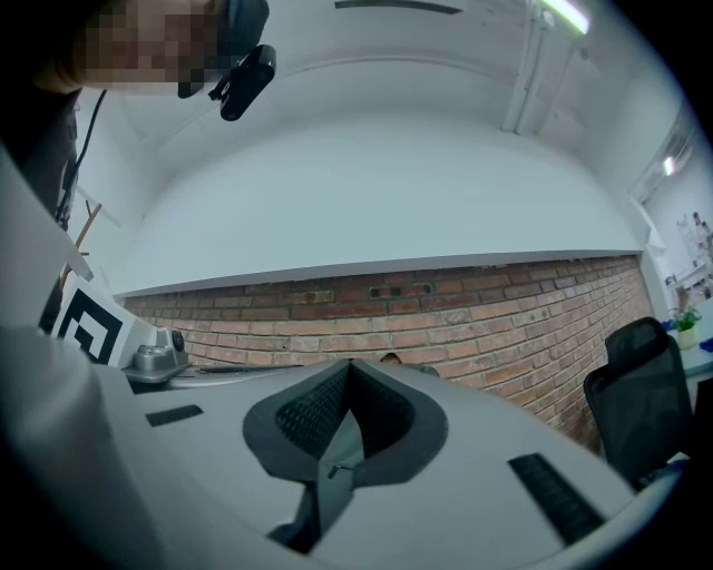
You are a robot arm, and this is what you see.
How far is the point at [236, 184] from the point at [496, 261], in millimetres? Estimated: 1377 mm.
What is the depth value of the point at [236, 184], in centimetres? Estimated at 81.5 cm.
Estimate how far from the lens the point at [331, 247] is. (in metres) The camera is 0.536 m from the point at [331, 247].
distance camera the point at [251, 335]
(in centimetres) It's roughly 58.8 cm from the lens.
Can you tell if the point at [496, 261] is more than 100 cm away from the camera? No.
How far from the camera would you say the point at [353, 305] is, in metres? About 0.596 m.
